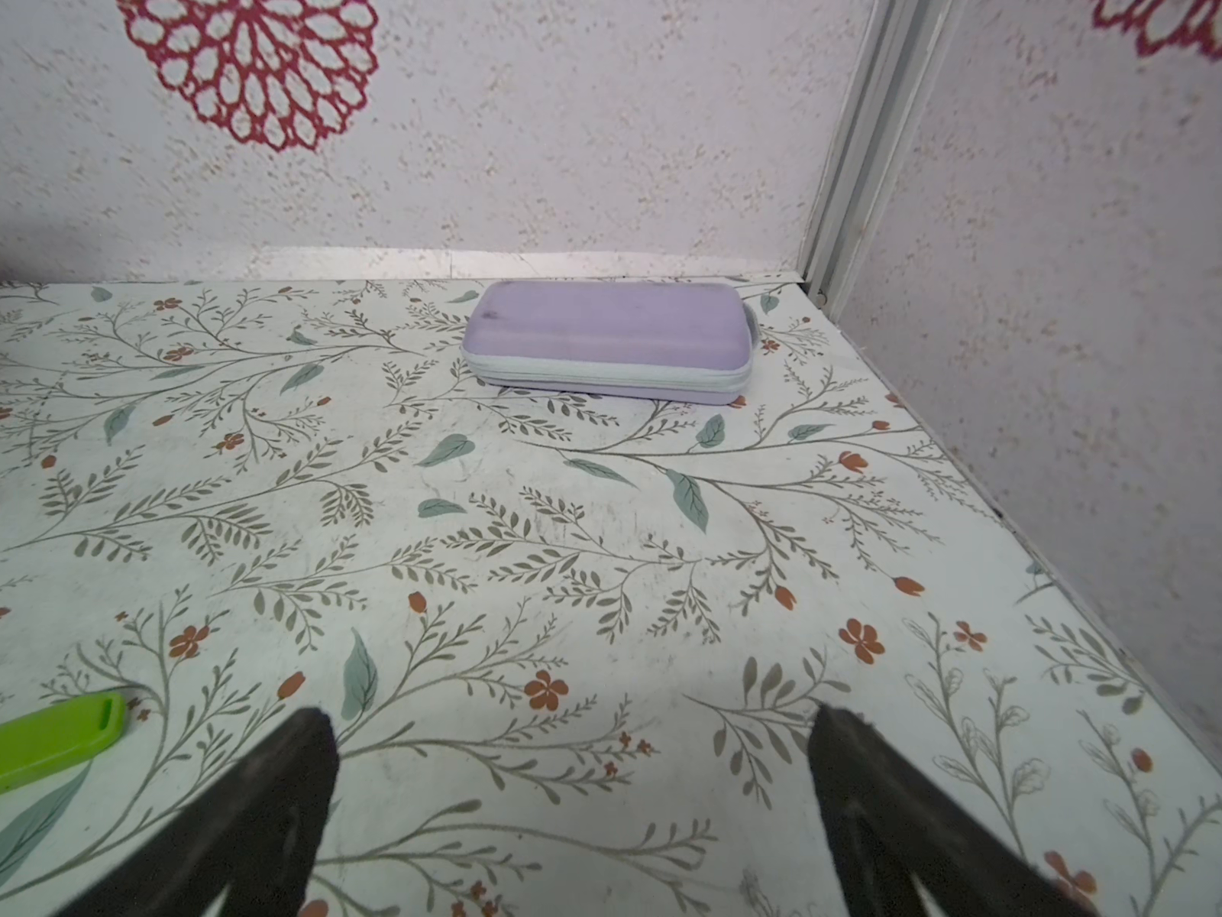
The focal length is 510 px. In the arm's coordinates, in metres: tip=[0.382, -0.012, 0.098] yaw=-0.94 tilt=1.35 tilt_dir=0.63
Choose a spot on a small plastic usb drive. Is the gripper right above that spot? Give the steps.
Small plastic usb drive: pixel (57, 737)
Going straight down, the gripper lands at: (571, 884)
Gap right in the image ≈ -0.171 m
Gap up in the image ≈ 0.031 m
Image right, in the arm's axes = (cos(yaw), sin(yaw)) = (cos(-0.94), sin(-0.94)) = (0.590, -0.808)
Image up, in the arm's axes = (-sin(yaw), cos(yaw)) = (0.808, 0.590)
Move = gap right * image right + gap up * image up = -0.171 * (0.590, -0.808) + 0.031 * (0.808, 0.590) = (-0.076, 0.156) m
Goal = tip + move = (0.382, -0.012) + (-0.076, 0.156) = (0.306, 0.144) m
Distance to move = sqrt((-0.076)^2 + 0.156^2) = 0.174 m
Lined up (within 0.02 m)? 0.174 >= 0.02, so no
